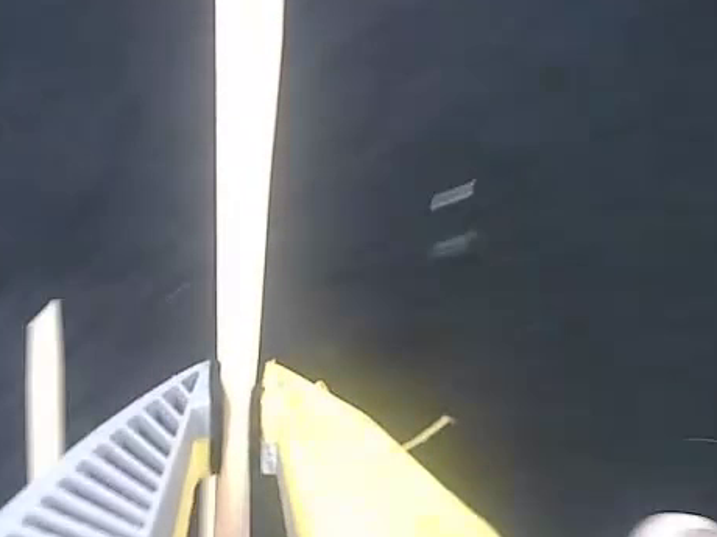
deeper of the spot at pixel [295, 248] and the spot at pixel [533, 13] ... The spot at pixel [533, 13]
Euclidean distance the spot at pixel [533, 13] to the spot at pixel [543, 430] ... 16 cm
straight-line distance the spot at pixel [463, 438] to the spot at pixel [646, 67] ... 17 cm
the spot at pixel [646, 67] compared to the spot at pixel [463, 438], nearer ... The spot at pixel [463, 438]
